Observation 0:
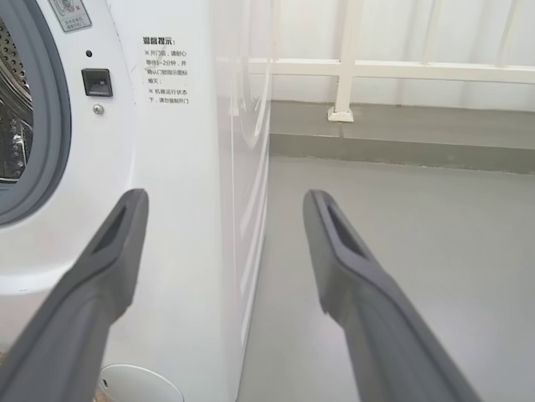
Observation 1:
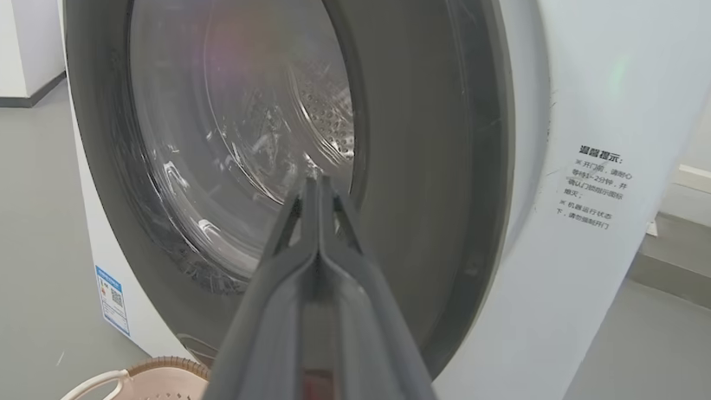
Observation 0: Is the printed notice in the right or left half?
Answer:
left
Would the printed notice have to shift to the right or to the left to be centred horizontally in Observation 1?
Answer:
left
